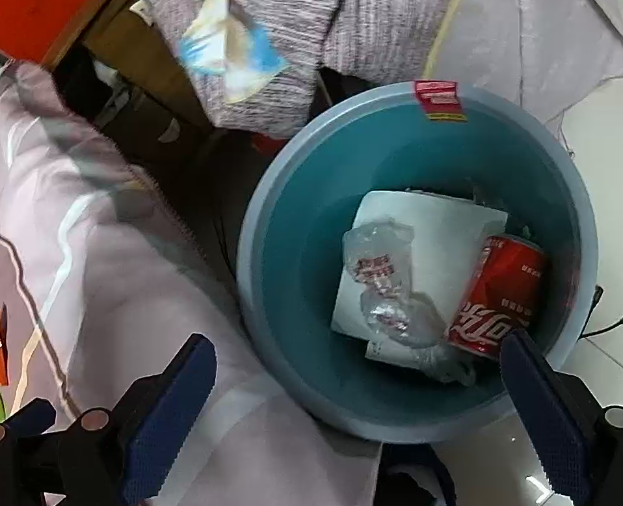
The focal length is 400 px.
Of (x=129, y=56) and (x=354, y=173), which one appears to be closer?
(x=354, y=173)

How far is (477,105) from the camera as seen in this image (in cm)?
23.6

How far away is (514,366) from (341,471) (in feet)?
0.417

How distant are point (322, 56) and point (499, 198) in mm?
190

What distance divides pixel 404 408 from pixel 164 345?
15.8 cm

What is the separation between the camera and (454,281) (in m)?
0.318

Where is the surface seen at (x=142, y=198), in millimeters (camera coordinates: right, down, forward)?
(-139, -42, 304)

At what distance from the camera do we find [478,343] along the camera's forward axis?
26.8 centimetres

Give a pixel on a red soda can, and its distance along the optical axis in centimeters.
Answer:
(501, 293), 27.4 centimeters

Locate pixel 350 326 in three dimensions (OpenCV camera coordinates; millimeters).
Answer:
(33, 64, 344)

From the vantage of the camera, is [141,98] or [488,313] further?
[141,98]

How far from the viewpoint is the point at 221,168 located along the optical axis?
0.847m

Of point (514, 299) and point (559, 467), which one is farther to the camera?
point (514, 299)

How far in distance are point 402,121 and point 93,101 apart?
53.7 cm

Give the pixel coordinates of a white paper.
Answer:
(429, 228)

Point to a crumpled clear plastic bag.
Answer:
(390,286)

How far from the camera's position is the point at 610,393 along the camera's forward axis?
469 mm

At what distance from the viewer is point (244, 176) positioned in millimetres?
861

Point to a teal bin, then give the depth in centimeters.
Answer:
(260, 216), 28.9 centimeters

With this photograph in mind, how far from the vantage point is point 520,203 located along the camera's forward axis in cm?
28.7

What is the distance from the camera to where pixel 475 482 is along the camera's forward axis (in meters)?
0.539
